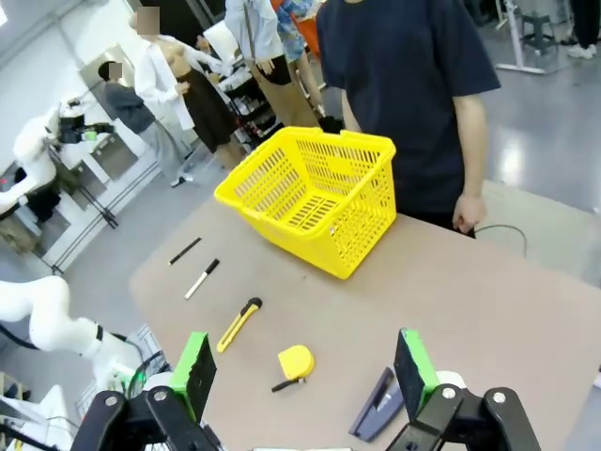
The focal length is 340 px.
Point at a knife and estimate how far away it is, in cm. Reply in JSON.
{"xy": [239, 324], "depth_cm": 71.0}
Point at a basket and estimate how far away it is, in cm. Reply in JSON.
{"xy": [357, 240], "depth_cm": 63.8}
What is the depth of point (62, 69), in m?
3.057
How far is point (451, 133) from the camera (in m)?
0.735
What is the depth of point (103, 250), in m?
3.504
